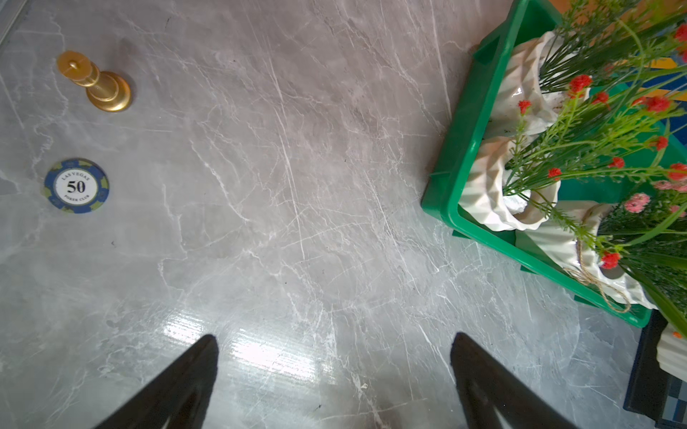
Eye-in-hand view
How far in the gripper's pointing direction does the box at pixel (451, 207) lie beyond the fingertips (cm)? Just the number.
14.0
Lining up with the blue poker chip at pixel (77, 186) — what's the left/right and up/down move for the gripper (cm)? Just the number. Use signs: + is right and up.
(-20.7, 1.8)
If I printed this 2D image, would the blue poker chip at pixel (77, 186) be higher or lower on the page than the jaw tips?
Higher.
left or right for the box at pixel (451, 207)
right
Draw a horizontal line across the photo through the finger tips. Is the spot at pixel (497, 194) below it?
No.
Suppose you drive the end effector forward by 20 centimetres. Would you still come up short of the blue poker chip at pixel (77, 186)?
No.
